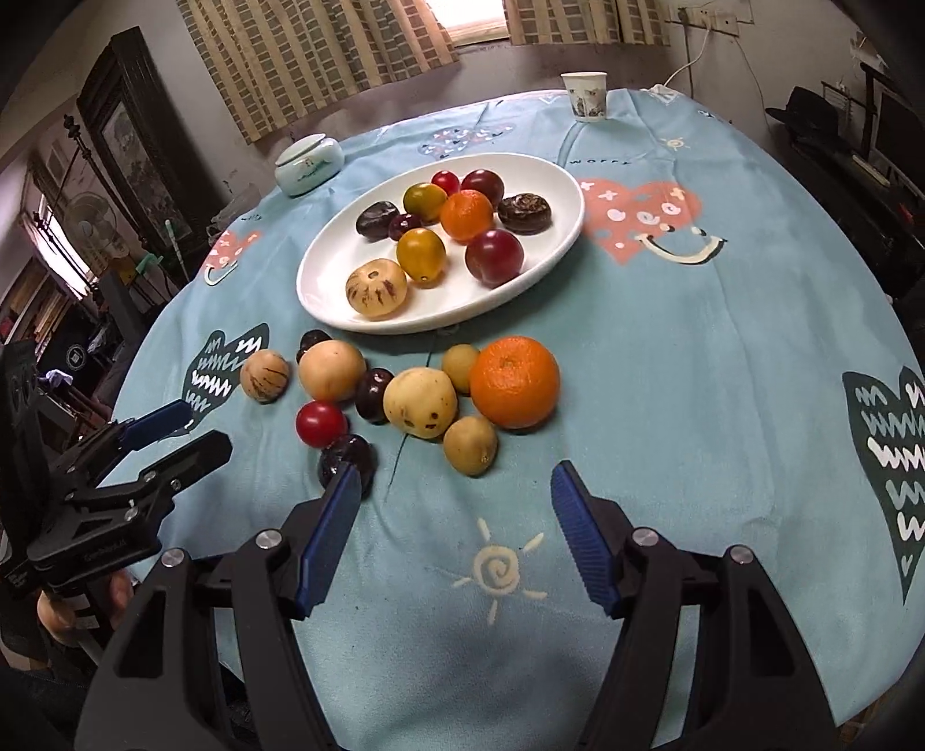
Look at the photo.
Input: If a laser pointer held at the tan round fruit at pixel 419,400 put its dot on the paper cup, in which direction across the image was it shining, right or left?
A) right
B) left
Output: A)
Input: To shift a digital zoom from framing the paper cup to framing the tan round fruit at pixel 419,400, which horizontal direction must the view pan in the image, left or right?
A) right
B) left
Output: B)
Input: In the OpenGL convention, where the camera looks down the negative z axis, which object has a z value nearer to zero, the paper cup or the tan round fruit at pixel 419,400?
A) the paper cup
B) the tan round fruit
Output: B)
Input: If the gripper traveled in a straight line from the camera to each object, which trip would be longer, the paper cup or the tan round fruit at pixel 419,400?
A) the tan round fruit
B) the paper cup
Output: B)
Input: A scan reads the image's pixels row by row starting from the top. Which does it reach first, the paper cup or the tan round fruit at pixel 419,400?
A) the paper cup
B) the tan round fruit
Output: A)
